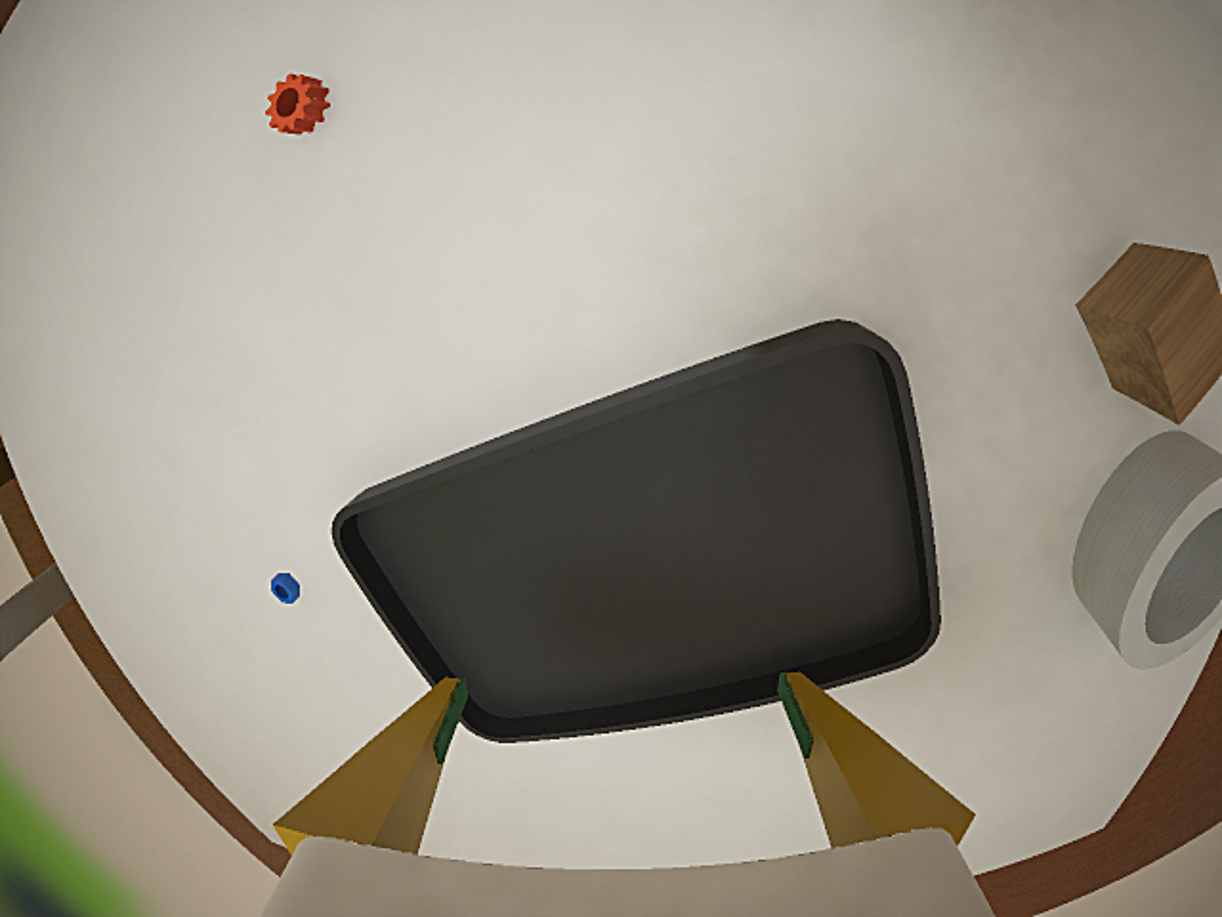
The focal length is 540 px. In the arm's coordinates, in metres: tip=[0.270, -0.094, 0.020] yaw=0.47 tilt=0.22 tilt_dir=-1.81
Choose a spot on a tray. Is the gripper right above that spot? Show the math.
Tray: pixel (667, 545)
Going straight down, the gripper lands at: (643, 573)
Gap right in the image: about 0.009 m
Gap up in the image: about 0.014 m
Image right, in the arm's axes = (cos(yaw), sin(yaw)) = (cos(0.47), sin(0.47)) = (0.892, 0.453)
Image up, in the arm's axes = (-sin(yaw), cos(yaw)) = (-0.453, 0.892)
Move = gap right * image right + gap up * image up = 0.009 * (0.892, 0.453) + 0.014 * (-0.453, 0.892) = (0.002, 0.017) m
Goal = tip + move = (0.270, -0.094) + (0.002, 0.017) = (0.272, -0.077) m
Distance to move = sqrt(0.002^2 + 0.017^2) = 0.017 m
Lined up (within 0.02 m)? 0.017 < 0.02, so yes
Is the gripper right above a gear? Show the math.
Gear: pixel (306, 109)
Going straight down, the gripper lands at: (643, 573)
Gap right in the image: about -0.128 m
Gap up in the image: about 0.200 m
Image right, in the arm's axes = (cos(yaw), sin(yaw)) = (cos(0.47), sin(0.47)) = (0.892, 0.453)
Image up, in the arm's axes = (-sin(yaw), cos(yaw)) = (-0.453, 0.892)
Move = gap right * image right + gap up * image up = -0.128 * (0.892, 0.453) + 0.200 * (-0.453, 0.892) = (-0.205, 0.120) m
Goal = tip + move = (0.270, -0.094) + (-0.205, 0.120) = (0.065, 0.026) m
Distance to move = sqrt((-0.205)^2 + 0.120^2) = 0.238 m
Lined up (within 0.02 m)? 0.238 >= 0.02, so no
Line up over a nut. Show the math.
Nut: pixel (285, 587)
Going straight down, the gripper lands at: (643, 573)
Gap right in the image: about -0.201 m
Gap up in the image: about -0.033 m
Image right, in the arm's axes = (cos(yaw), sin(yaw)) = (cos(0.47), sin(0.47)) = (0.892, 0.453)
Image up, in the arm's axes = (-sin(yaw), cos(yaw)) = (-0.453, 0.892)
Move = gap right * image right + gap up * image up = -0.201 * (0.892, 0.453) + (-0.033) * (-0.453, 0.892) = (-0.164, -0.120) m
Goal = tip + move = (0.270, -0.094) + (-0.164, -0.120) = (0.106, -0.214) m
Distance to move = sqrt((-0.164)^2 + (-0.120)^2) = 0.203 m
Already lined up (within 0.02 m)? 0.203 >= 0.02, so no
